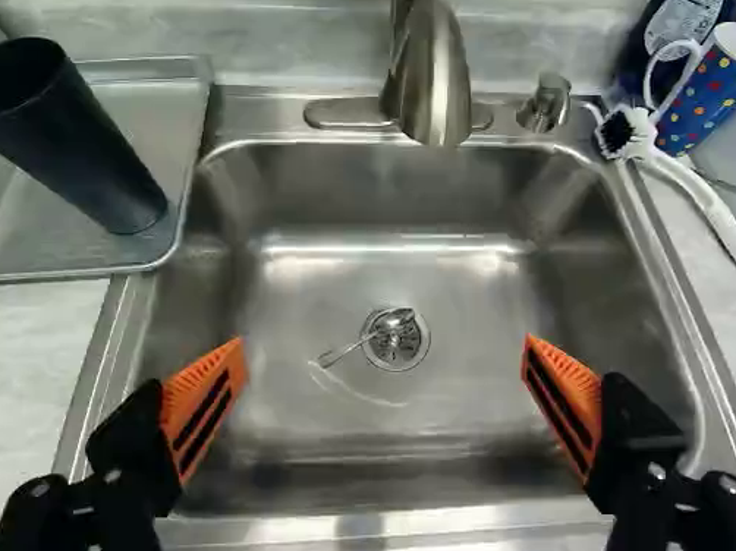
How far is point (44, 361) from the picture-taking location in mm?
327

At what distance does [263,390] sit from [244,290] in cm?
15.3

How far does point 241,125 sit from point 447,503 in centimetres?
48.1

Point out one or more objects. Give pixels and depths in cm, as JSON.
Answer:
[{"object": "metal tray", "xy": [6, 214], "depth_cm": 38.9}, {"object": "drain", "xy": [402, 349], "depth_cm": 55.8}, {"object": "white brush", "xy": [710, 214], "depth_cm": 40.1}, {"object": "sink", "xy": [292, 258], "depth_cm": 60.0}, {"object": "faucet", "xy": [434, 76], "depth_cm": 22.0}, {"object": "spoon", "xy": [364, 336], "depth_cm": 56.4}]

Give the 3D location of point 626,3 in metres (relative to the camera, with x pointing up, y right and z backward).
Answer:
(0.368, 0.350, -0.439)

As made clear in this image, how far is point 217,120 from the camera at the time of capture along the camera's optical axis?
0.459 meters

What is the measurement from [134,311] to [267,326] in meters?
0.221

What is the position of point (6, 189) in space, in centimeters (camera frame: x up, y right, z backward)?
(9.8, -41.2, -40.1)

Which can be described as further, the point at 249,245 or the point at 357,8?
the point at 249,245

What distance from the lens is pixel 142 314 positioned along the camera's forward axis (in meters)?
0.348

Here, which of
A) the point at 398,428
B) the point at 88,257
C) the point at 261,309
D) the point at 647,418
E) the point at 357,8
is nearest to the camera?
the point at 647,418

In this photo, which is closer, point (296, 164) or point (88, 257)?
point (88, 257)

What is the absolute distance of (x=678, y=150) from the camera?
17.27 inches

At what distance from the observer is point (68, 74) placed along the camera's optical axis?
0.816ft

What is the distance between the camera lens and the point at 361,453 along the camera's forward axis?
1.584 feet

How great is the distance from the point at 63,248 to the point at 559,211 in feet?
2.046

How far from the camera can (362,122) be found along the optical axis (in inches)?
17.93

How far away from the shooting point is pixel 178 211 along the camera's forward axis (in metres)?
0.376
